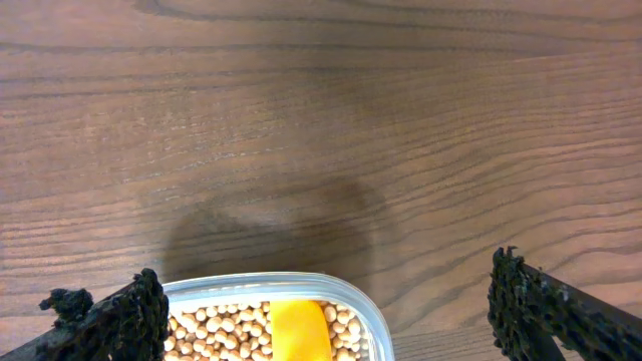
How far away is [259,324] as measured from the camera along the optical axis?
184 millimetres

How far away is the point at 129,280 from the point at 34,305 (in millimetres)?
65

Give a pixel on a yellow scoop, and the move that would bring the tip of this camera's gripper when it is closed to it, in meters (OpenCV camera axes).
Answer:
[299, 329], offset (-0.009, 0.042, 0.071)

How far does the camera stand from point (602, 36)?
24.1cm

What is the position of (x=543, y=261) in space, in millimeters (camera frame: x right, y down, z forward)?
(166, 61, 238)

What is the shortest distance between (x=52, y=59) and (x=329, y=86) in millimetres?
191

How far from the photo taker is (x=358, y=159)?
0.758ft

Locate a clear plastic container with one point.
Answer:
(272, 284)

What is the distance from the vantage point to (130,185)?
0.22 meters

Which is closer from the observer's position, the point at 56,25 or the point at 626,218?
the point at 56,25

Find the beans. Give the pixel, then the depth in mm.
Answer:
(222, 326), 177 mm

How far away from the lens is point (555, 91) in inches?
9.41

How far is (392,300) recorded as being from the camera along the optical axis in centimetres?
23.2

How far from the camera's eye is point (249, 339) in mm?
184

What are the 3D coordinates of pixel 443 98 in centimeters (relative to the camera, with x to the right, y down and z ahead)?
(9.1, -5.8, 23.5)

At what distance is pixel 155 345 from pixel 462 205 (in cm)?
21.0

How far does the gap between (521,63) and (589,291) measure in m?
0.18

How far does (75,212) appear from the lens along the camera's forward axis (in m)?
0.22
